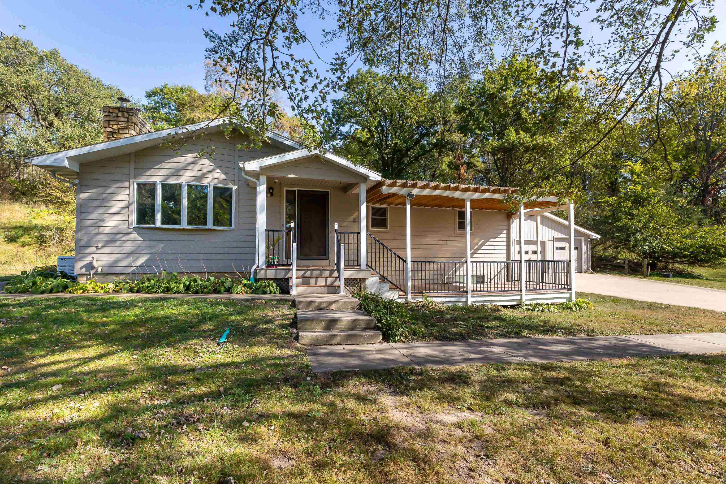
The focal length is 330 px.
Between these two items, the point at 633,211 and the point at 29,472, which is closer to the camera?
the point at 29,472

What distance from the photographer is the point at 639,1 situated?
15.8 feet

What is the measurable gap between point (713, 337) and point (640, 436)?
237 inches

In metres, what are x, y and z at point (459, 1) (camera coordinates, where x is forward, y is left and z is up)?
(5.39, -1.58, 3.97)

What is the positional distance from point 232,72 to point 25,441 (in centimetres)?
479

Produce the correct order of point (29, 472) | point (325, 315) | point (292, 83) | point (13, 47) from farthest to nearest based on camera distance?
point (13, 47), point (325, 315), point (292, 83), point (29, 472)

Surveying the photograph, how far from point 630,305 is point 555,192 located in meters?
6.39

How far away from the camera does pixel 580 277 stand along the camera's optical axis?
64.0ft

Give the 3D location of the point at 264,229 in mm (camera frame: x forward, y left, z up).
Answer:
(7922, 2379, 300)

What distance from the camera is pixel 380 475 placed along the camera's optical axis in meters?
2.14

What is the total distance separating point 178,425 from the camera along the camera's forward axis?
260cm

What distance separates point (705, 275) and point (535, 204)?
61.9 feet

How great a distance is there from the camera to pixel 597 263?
24391 millimetres

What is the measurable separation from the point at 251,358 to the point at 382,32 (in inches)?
214

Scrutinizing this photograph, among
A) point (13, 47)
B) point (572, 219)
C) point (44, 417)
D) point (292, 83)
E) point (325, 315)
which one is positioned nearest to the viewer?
point (44, 417)

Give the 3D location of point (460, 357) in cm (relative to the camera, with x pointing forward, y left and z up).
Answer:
(468, -139, -164)

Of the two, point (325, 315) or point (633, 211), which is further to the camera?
point (633, 211)

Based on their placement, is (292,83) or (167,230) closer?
(292,83)

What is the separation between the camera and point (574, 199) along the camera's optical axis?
7727 mm

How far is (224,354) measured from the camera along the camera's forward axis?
418cm

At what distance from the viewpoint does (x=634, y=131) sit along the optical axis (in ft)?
24.1

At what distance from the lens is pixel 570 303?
9.90 meters

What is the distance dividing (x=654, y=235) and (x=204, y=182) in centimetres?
2492
